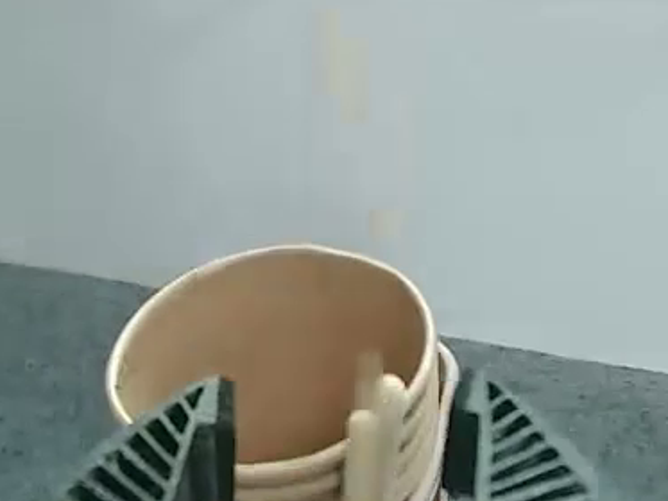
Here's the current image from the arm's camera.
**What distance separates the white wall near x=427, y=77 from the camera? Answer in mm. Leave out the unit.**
424

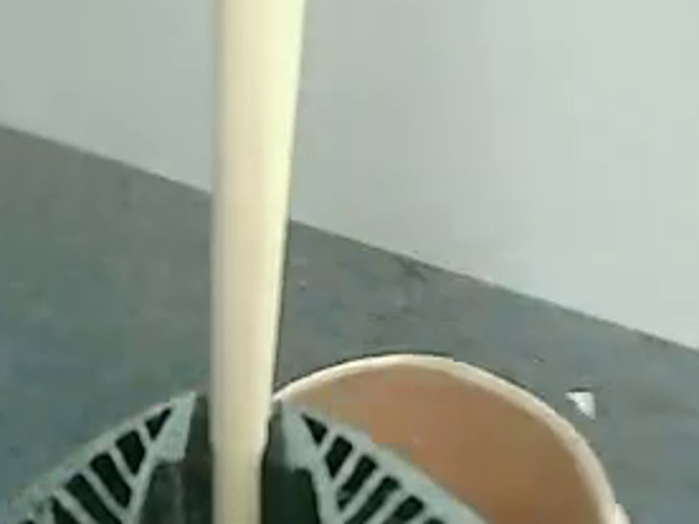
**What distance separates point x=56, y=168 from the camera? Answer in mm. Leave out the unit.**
634

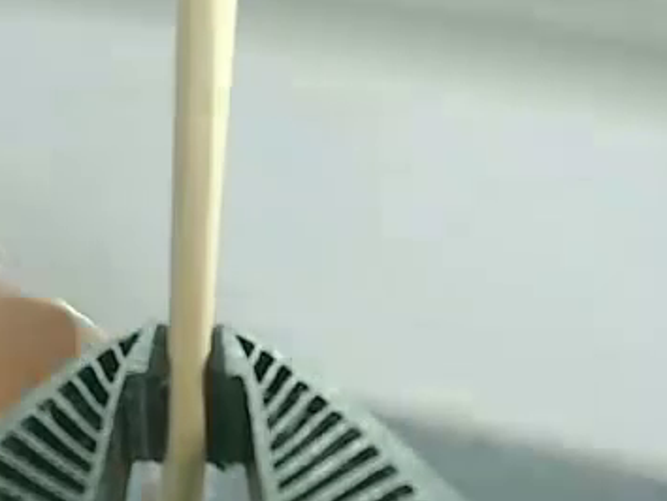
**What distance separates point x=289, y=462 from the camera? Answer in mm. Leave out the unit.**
101

